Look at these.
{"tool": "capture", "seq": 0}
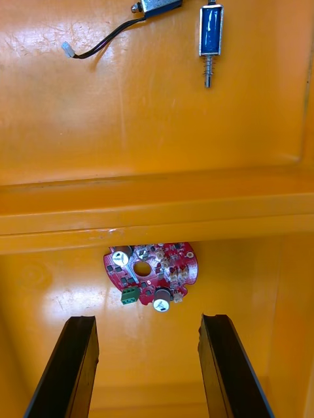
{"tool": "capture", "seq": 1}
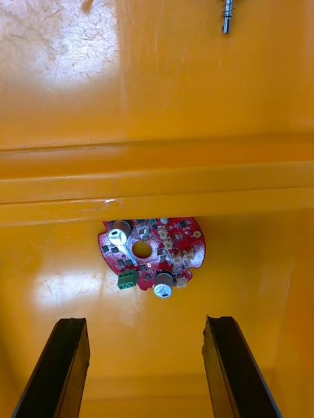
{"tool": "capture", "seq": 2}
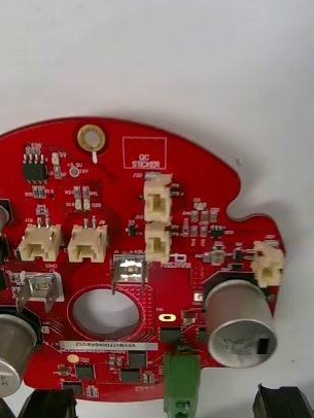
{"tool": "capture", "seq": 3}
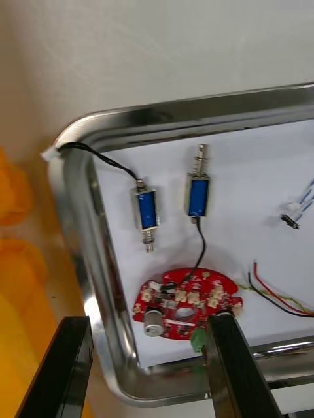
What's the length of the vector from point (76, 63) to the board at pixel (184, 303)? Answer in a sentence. The actual distance between point (76, 63) and the board at pixel (184, 303) is close to 19.8 cm.
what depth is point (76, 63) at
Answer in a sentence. In camera coordinates, point (76, 63) has a depth of 16.2 cm.
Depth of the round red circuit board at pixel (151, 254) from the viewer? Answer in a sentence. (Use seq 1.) The camera sees the round red circuit board at pixel (151, 254) at a depth of 23.2 cm.
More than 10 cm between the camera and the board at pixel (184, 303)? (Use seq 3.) yes
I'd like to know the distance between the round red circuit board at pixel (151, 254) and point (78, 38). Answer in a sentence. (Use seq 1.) Going straight from the round red circuit board at pixel (151, 254) to point (78, 38) covers 17.2 cm.
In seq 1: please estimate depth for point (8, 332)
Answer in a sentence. The distance between the lens and point (8, 332) is 27.4 cm.
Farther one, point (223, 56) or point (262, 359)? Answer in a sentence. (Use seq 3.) Comparing point (262, 359) and point (223, 56), the more distant object is point (262, 359).
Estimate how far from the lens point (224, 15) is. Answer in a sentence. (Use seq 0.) The depth of point (224, 15) is 18.9 cm.
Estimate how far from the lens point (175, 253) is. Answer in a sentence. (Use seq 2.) The camera is separated from point (175, 253) by 10.0 cm.
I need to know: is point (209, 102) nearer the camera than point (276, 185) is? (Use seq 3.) yes
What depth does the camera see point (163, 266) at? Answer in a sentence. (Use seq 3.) From where the picture was taken, point (163, 266) is about 21.5 cm away.
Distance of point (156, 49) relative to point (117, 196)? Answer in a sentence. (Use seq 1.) In the real scene, point (117, 196) and point (156, 49) are separated by 10.8 cm, point to point.
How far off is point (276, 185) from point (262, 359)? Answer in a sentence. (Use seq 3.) The 3D distance between point (262, 359) and point (276, 185) comes to 17.1 cm.
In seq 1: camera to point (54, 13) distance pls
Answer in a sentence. Point (54, 13) appears at a camera distance of 16.5 cm.
